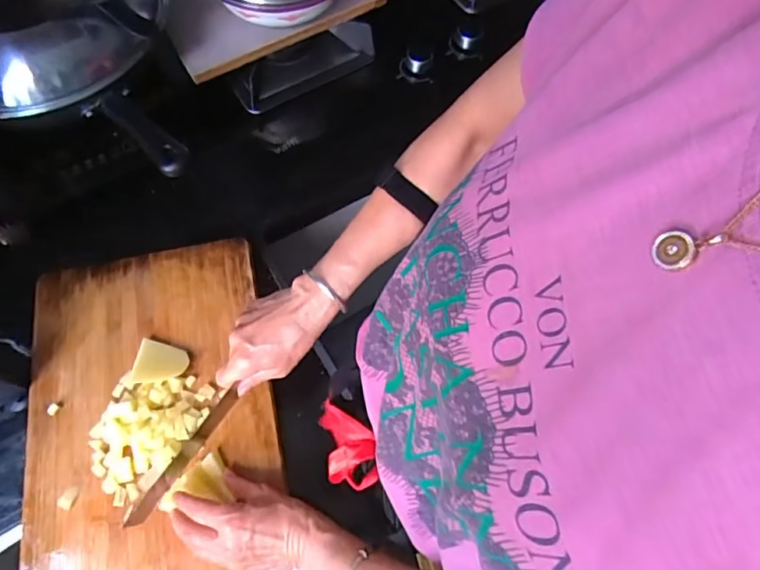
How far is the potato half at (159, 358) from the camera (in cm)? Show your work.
Edges: (134, 361), (190, 361)
Real size ≈ 6.5 cm
Size in pixels = 190 − 134 = 56 px
Focal length ≈ 510 px
Distance from the camera = focal length × real size ÷ size in pixels = 510 × 6.5 ÷ 56 = 59.2 cm
